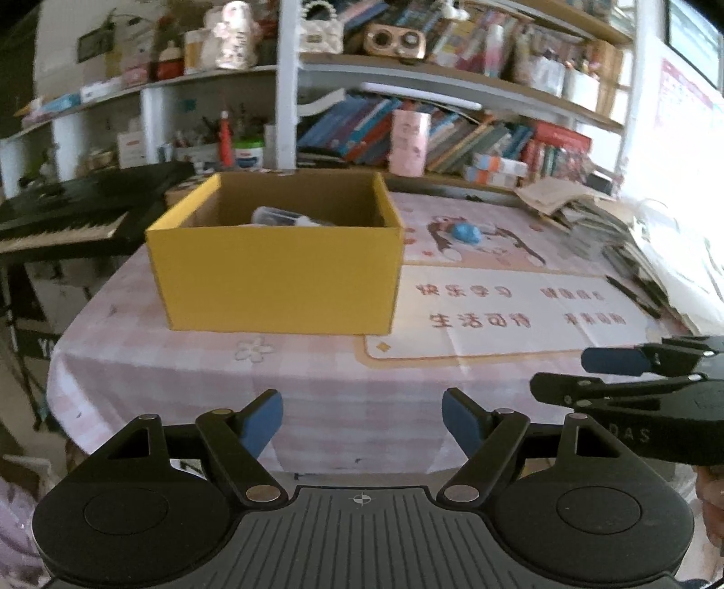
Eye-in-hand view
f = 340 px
**Question:** Along the viewing direction, how far away is the pink cup near x=410, y=143?
**Answer:** 0.705 metres.

**Question:** Would you say the spot at pixel x=268, y=330 sits under 0.5 metres away from the camera? Answer yes or no.
**Answer:** Yes.

**Question:** Figure out whether the pink desk mat near x=521, y=317 or the yellow cardboard box near x=276, y=277 is nearer the camera.
**Answer:** The yellow cardboard box.

**Question:** i need the depth for the black pen near x=631, y=297
**Answer:** 0.466 metres.

**Question:** Distance of the spot at pixel x=321, y=294 from the lens?
**Answer:** 0.306 metres.

**Question:** Say which is more distant from the camera: the spot at pixel x=345, y=494 or the spot at pixel x=418, y=345.
**Answer:** The spot at pixel x=418, y=345.

